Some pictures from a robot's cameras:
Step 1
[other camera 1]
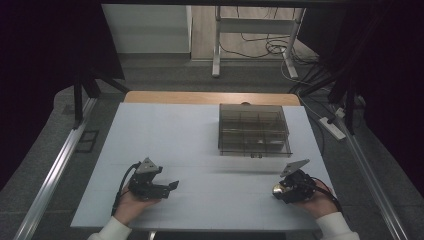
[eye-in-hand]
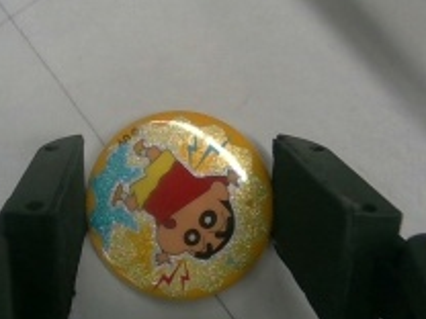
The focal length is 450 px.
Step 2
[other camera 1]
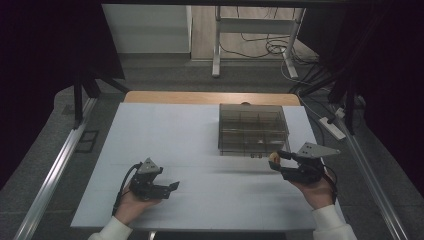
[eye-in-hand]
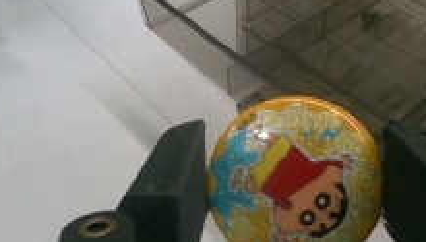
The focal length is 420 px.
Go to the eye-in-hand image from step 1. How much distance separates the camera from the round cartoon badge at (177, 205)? about 3.4 in
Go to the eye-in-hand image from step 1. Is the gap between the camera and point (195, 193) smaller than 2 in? nope
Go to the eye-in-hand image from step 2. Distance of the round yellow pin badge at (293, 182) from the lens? about 3.3 in
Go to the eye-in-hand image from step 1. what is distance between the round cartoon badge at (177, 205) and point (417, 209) about 2.6 in
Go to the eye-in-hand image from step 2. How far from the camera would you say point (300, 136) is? about 3.4 in
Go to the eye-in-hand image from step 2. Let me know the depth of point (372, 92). about 8.6 in
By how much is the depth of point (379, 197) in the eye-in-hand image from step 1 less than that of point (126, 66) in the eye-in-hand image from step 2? 10.2 in
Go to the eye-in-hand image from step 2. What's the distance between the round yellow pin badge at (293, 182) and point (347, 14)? about 6.2 in
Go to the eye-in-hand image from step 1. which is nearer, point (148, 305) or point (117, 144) point (117, 144)
